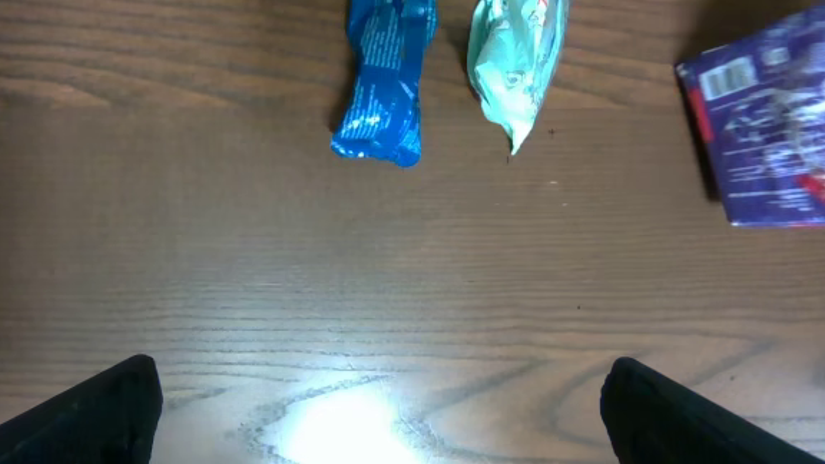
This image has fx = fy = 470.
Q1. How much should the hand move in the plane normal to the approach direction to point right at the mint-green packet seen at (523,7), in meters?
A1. 0.087 m to the right; 0.063 m up.

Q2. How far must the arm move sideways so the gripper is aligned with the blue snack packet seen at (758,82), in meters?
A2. 0.240 m to the right.

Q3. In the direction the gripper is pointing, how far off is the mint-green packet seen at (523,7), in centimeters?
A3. 23.9 cm.

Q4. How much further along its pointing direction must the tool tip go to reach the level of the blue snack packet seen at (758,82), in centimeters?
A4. 22.9 cm.

